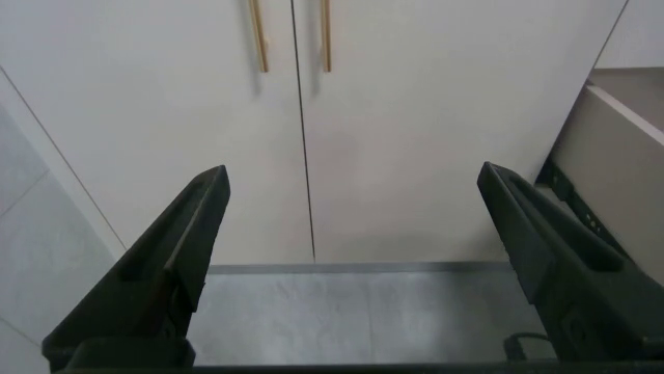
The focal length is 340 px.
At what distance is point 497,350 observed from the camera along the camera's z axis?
2.474 feet

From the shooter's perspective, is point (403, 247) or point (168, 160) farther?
point (403, 247)

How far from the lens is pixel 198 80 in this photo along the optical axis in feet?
1.528

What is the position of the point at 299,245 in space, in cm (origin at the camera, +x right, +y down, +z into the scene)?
(-7.3, 12.3, 74.3)

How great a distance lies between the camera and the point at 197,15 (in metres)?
0.407

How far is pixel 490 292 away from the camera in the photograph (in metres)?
0.864

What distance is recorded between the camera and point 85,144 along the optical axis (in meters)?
0.531

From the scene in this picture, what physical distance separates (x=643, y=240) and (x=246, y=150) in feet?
1.902

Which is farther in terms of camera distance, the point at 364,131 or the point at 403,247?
the point at 403,247

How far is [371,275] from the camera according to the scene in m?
0.910

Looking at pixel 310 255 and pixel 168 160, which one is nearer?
pixel 168 160

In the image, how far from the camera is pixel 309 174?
0.595 metres

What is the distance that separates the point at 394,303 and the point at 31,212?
760 millimetres

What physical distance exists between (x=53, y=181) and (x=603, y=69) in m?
0.896

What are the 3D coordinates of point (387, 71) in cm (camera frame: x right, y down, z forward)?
(7.7, -16.5, 46.6)

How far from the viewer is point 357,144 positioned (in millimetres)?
555

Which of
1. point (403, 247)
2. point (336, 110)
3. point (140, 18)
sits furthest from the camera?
point (403, 247)

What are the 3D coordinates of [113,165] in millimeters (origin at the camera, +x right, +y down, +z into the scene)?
(-373, -41, 564)

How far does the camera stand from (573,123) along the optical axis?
1.786ft

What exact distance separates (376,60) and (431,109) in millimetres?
120

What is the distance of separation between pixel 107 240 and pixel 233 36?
0.537 m

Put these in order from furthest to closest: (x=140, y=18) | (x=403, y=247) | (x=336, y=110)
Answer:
(x=403, y=247)
(x=336, y=110)
(x=140, y=18)

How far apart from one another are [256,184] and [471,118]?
0.380 meters
